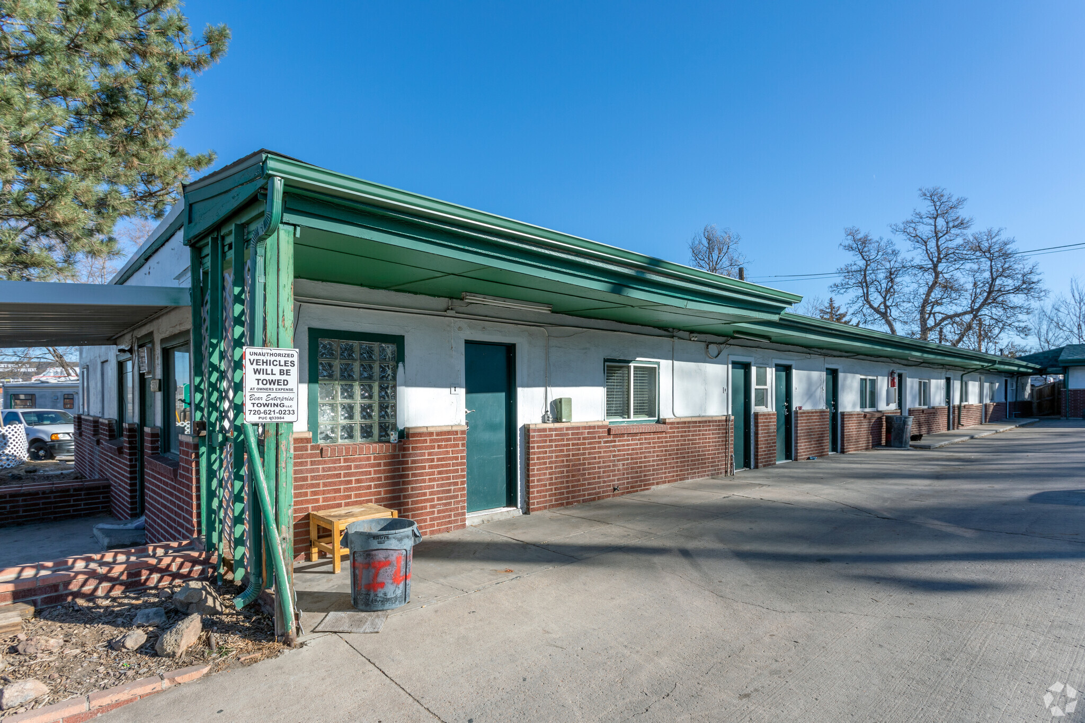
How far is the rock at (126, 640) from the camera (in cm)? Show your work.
Edges: (114, 650), (146, 633)
Real size ≈ 24.9 cm
Apparent size = √((146 − 114)² + (650 − 633)²) = 36 px
Focal length ≈ 600 px
Depth = focal length × real size ÷ apparent size = 600 × 24.9 ÷ 36 = 415.0 cm
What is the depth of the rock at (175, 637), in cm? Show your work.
Edges: (157, 654), (201, 616)
Real size ≈ 38.9 cm
Apparent size = √((201 − 157)² + (654 − 616)²) = 58 px
Depth = focal length × real size ÷ apparent size = 600 × 38.9 ÷ 58 = 402.4 cm
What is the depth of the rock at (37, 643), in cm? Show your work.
Edges: (15, 647), (64, 641)
Real size ≈ 32.9 cm
Apparent size = √((64 − 15)² + (647 − 641)²) = 49 px
Depth = focal length × real size ÷ apparent size = 600 × 32.9 ÷ 49 = 402.9 cm
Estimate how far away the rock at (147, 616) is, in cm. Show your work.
Edges: (131, 622), (166, 617)
Real size ≈ 26.4 cm
Apparent size = √((166 − 131)² + (622 − 617)²) = 35 px
Depth = focal length × real size ÷ apparent size = 600 × 26.4 ÷ 35 = 452.6 cm
